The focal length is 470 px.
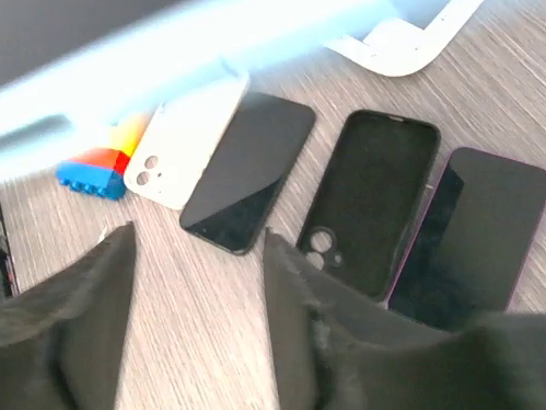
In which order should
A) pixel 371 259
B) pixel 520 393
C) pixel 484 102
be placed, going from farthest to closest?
1. pixel 484 102
2. pixel 371 259
3. pixel 520 393

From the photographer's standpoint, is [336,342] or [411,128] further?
[411,128]

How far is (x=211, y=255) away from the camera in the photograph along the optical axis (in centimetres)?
40.8

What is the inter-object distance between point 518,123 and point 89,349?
0.382m

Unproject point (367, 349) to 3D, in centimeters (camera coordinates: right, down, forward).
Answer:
(1.0, 1.6, 5.5)

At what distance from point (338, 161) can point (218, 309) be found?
0.518 feet

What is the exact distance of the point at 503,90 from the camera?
0.397 m

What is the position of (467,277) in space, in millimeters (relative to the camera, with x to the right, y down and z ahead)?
(133, 50, 351)

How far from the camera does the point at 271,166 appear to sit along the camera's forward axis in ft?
1.359

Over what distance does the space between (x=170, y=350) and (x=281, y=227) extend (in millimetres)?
138

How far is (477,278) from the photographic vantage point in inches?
13.79

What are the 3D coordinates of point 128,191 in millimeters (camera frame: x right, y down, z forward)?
(-142, -13, 449)

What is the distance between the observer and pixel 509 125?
38.7 centimetres

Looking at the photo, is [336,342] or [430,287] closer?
[336,342]

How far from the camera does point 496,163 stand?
37.4 centimetres

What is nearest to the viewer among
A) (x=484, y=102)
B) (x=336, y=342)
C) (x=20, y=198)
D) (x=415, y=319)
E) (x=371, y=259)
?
(x=336, y=342)

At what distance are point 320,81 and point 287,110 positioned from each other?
0.041 meters

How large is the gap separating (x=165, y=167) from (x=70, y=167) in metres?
0.094

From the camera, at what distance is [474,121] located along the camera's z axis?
1.294 ft

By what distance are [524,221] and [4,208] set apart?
0.482 meters

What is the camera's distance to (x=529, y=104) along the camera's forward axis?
38.9 cm

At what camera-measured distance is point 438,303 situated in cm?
35.0

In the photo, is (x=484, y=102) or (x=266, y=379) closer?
(x=266, y=379)
